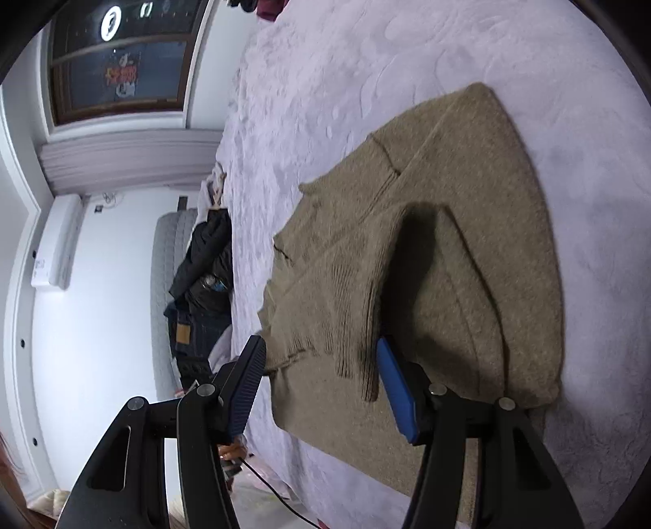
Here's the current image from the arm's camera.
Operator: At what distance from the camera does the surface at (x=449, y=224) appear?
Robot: 0.12 metres
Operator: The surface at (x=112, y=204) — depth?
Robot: 1.69 metres
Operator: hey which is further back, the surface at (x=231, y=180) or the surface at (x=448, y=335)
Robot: The surface at (x=231, y=180)
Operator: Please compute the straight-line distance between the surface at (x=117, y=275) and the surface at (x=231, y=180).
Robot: 1.53 metres
